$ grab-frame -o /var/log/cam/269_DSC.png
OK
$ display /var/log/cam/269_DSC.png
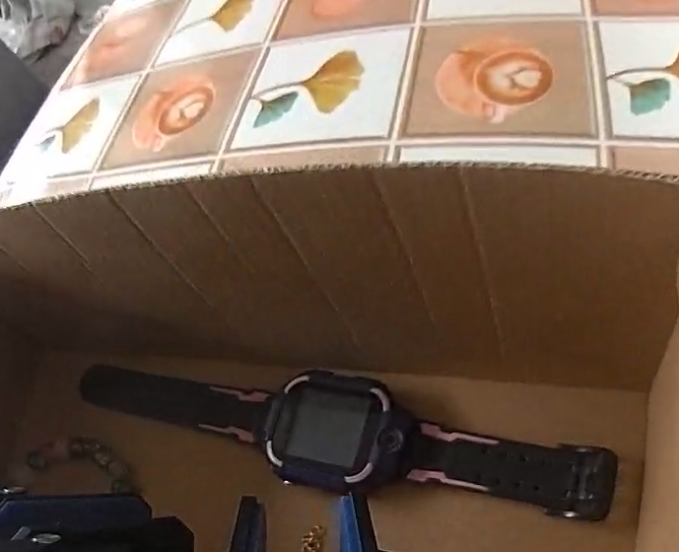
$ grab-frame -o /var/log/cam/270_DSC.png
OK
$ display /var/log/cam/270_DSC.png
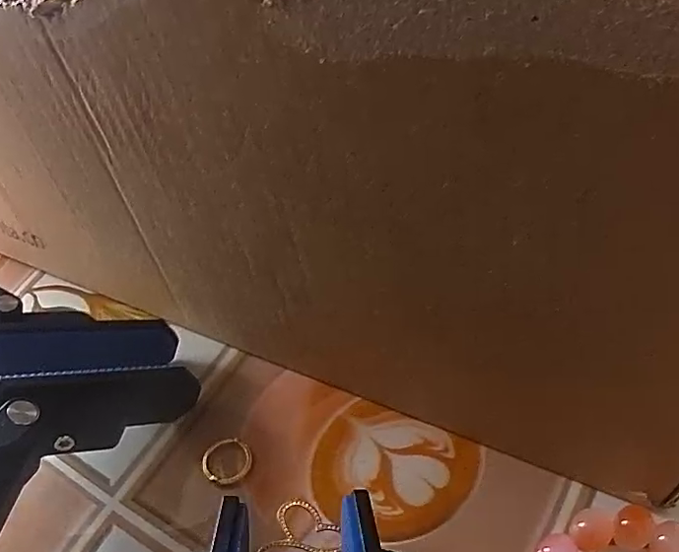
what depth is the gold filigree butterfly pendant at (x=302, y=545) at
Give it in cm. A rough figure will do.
12 cm
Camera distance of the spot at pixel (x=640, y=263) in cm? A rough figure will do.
8 cm
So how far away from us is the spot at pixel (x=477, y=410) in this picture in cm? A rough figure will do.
13 cm
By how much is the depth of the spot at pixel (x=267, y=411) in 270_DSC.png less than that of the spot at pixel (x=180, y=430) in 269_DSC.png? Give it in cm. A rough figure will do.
7 cm
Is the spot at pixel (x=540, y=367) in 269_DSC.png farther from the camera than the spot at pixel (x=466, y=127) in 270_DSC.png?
yep
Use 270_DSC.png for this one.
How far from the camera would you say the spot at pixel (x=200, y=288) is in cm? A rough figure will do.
15 cm
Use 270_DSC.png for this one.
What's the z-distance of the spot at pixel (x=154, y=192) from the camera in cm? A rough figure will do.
13 cm
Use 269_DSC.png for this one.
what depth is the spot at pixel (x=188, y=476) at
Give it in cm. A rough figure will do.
21 cm
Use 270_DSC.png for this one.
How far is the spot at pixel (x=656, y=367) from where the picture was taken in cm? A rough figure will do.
9 cm
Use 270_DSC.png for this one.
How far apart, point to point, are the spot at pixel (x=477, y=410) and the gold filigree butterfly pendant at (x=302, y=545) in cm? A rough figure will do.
5 cm
